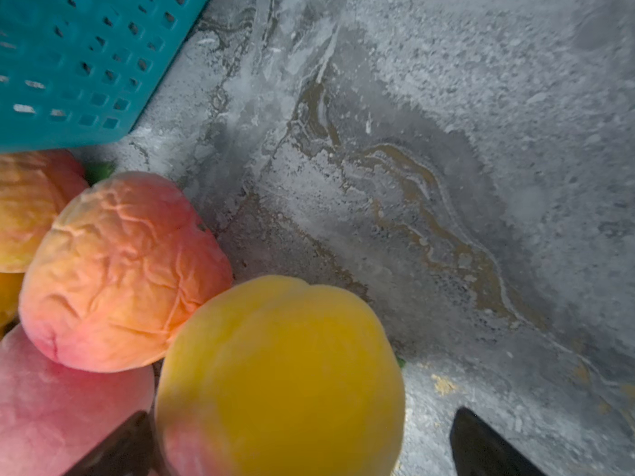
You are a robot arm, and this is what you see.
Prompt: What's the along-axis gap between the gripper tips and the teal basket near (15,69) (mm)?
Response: In the pointing direction, the distance still to close between the jaws and the teal basket near (15,69) is 55mm.

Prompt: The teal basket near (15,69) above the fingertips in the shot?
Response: Yes.

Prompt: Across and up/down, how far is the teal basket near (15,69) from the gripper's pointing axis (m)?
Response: The sideways and vertical offset from the gripper's axis to the teal basket near (15,69) is 0.099m to the left and 0.094m up.

